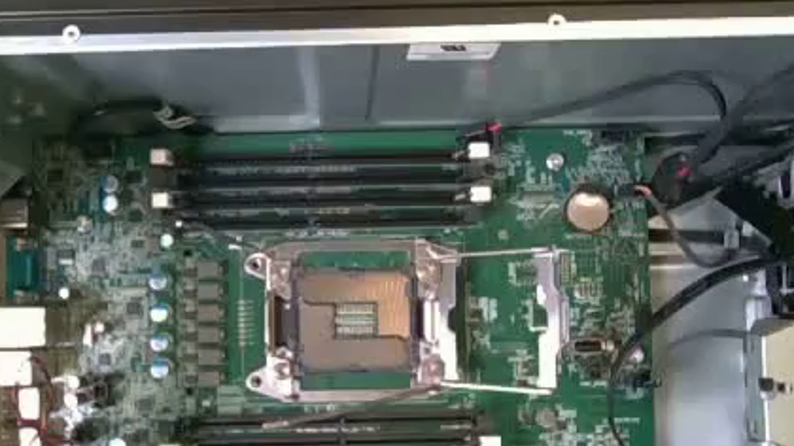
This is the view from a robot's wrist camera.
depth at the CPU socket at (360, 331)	356 millimetres
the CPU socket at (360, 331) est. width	87 millimetres
